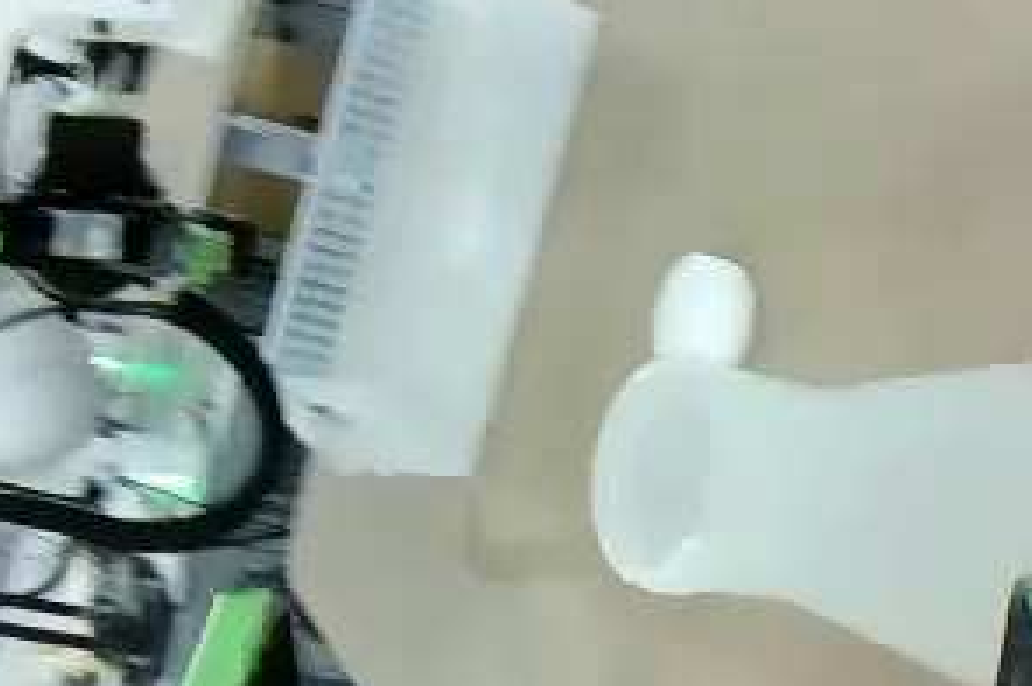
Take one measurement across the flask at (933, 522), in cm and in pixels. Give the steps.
Physical span ≈ 6.7 cm
Opposite edges: (904, 656), (967, 369)
Span in pixels = √((967 - 904)² + (656 - 369)²) = 294 px
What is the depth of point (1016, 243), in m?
0.40
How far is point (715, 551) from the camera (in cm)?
22.9
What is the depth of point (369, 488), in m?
0.81
